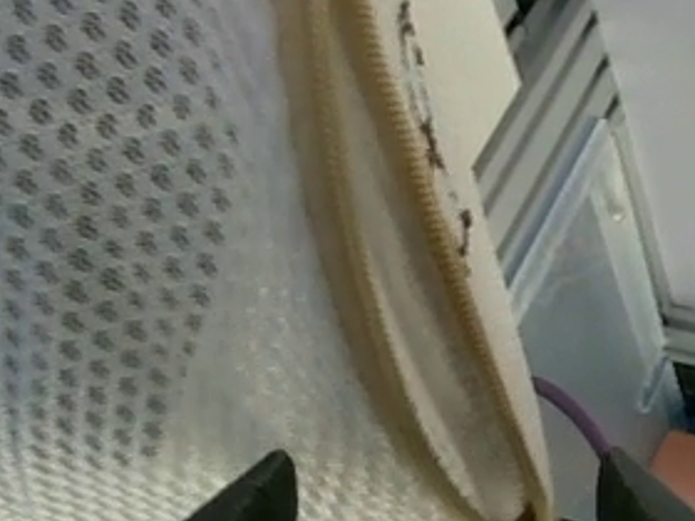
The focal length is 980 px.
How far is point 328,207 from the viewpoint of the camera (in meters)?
0.136

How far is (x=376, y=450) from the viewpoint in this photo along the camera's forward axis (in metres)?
0.149

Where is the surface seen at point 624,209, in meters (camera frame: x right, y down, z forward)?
(0.174, -0.032, 0.601)

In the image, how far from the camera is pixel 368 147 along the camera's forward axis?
13.6 centimetres

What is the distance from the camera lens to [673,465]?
0.717 m

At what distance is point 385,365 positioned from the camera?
140 mm

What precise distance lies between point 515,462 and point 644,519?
49mm

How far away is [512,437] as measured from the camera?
15.2 centimetres

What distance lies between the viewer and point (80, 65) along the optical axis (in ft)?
0.478

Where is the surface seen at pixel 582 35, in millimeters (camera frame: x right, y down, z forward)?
(125, -119, 519)

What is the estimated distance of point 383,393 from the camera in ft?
0.468

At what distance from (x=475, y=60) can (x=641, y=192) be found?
223 millimetres

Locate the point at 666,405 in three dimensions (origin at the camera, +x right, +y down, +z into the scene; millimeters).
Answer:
(245, 111, 721)

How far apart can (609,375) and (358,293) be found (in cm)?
52.1

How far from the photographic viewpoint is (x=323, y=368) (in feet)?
0.476
